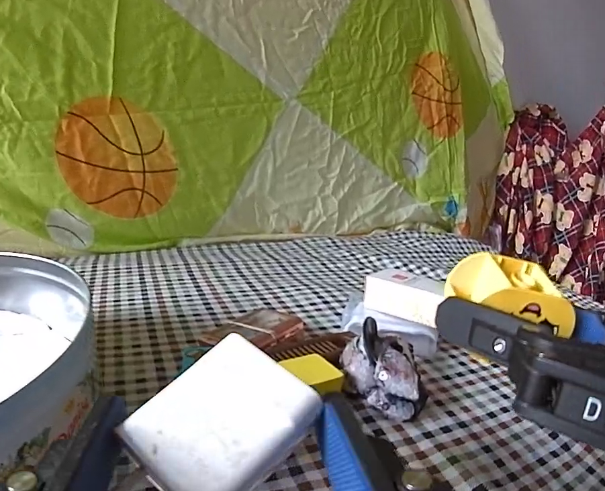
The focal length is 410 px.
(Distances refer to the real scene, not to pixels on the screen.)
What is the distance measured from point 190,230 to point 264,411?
0.47 metres

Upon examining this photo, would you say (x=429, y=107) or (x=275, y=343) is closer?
(x=275, y=343)

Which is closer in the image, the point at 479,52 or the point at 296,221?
the point at 296,221

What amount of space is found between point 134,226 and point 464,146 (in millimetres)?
606

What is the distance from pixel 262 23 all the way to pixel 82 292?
1.529 feet

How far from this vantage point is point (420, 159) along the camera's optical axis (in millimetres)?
707

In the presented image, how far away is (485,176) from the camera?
84.6 centimetres

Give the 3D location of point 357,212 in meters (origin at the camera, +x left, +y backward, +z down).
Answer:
(-0.091, -0.667, -0.054)

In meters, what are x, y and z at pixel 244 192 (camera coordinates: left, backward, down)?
(0.079, -0.568, -0.075)

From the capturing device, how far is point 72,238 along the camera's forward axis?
47.6cm

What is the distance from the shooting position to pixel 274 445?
96 millimetres

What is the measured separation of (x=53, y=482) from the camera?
0.06 metres

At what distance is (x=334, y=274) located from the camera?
49.0 centimetres

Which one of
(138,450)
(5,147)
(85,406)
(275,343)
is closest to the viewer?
(138,450)

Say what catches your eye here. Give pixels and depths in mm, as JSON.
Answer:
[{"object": "white plug adapter", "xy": [220, 438], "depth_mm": 94}, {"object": "yellow block", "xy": [509, 286], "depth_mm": 155}]

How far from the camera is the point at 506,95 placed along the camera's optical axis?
787mm

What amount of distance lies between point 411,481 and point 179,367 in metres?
0.21

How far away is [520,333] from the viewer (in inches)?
4.87
